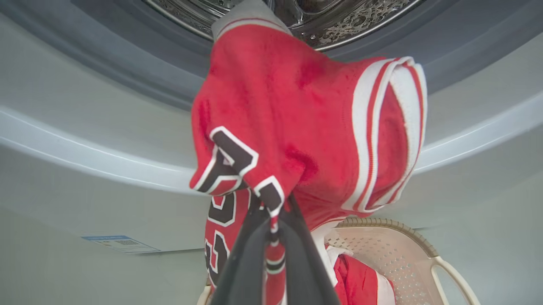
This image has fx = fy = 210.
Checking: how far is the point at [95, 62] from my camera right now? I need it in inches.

~4.2 in

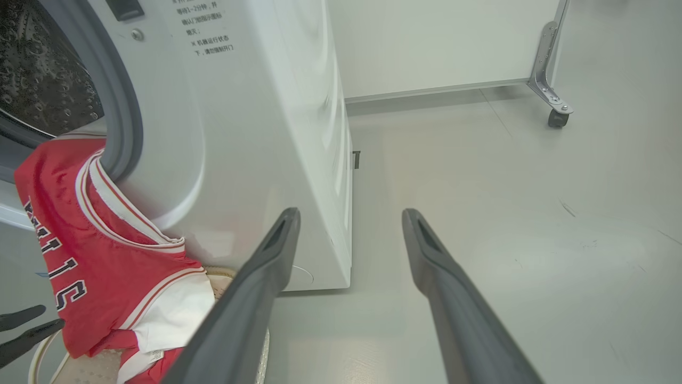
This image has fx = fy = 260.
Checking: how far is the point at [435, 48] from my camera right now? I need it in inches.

~28.4 in

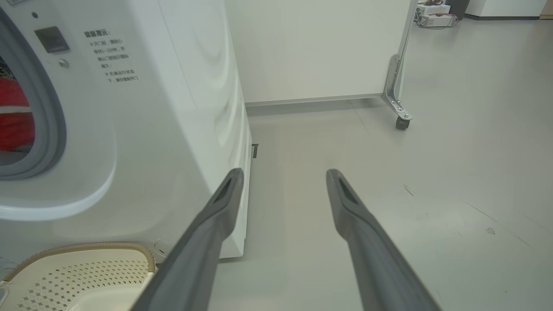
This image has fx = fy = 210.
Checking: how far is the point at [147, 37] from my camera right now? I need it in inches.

~6.8 in

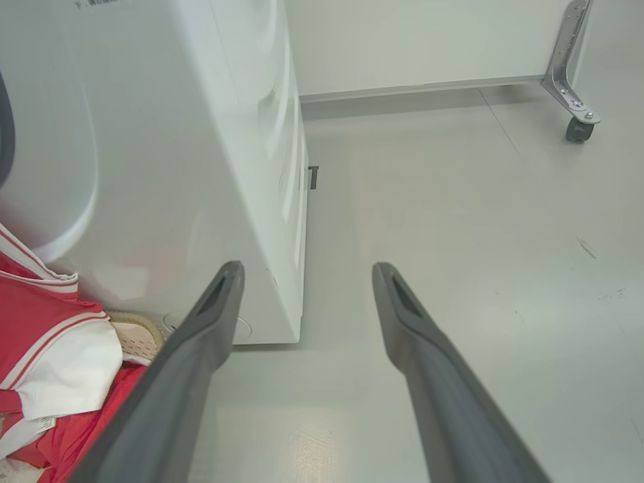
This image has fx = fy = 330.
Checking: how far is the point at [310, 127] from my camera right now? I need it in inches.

~35.9 in

